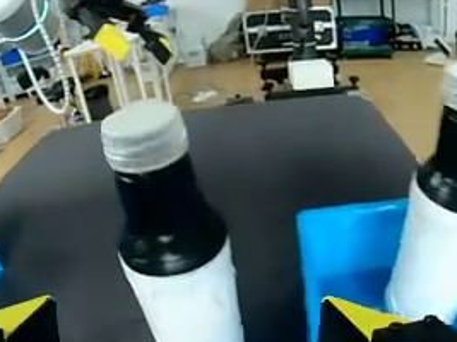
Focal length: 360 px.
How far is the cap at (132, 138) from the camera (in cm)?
16.7
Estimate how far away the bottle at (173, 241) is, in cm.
19.6
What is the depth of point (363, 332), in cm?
7.7
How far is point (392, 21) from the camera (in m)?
3.358
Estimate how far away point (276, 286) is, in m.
0.314
